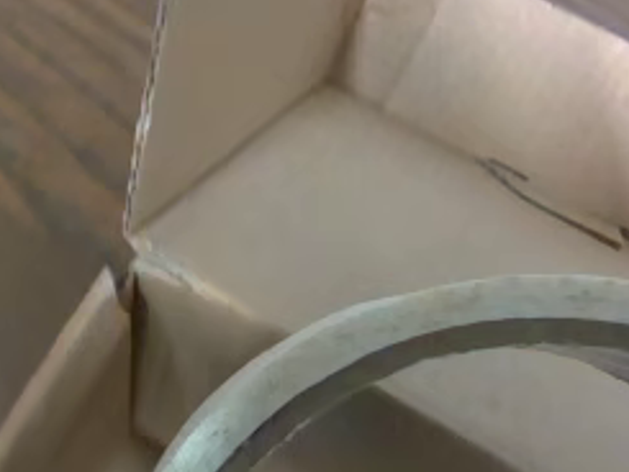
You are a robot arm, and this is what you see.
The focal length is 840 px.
The spot at pixel (522, 3) appears at a camera distance of twenty-three centimetres.
The depth of the spot at pixel (406, 119) exceeds that of the spot at pixel (26, 224) by three centimetres.
The direct distance between the spot at pixel (265, 396) and the spot at pixel (6, 273) works out to fourteen centimetres.
Looking through the camera, the spot at pixel (568, 134) is about twenty-four centimetres away.
Looking at the spot at pixel (265, 396) and the spot at pixel (68, 206), the camera sits closer to the spot at pixel (265, 396).
The range from the camera to the spot at pixel (6, 273) is twenty centimetres.
